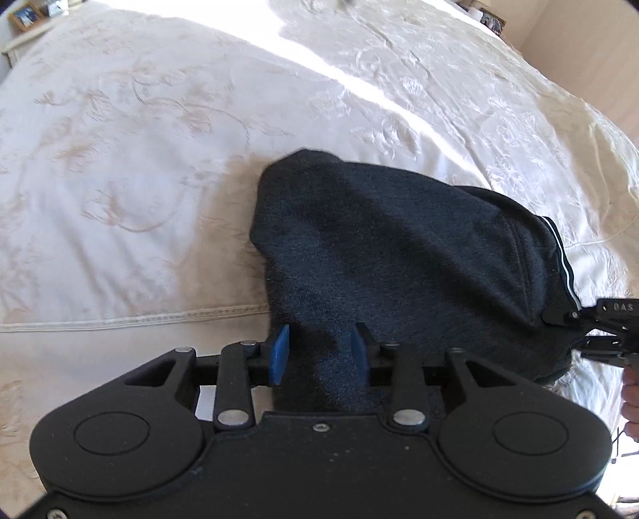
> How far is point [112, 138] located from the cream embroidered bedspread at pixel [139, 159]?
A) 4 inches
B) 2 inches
B
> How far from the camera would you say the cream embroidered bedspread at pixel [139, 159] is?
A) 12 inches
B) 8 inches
B
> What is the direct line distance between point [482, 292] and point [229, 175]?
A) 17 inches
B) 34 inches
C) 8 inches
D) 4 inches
C
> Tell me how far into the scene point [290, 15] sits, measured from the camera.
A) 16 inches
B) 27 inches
A
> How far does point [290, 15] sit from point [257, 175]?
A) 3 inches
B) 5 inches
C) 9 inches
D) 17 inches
D
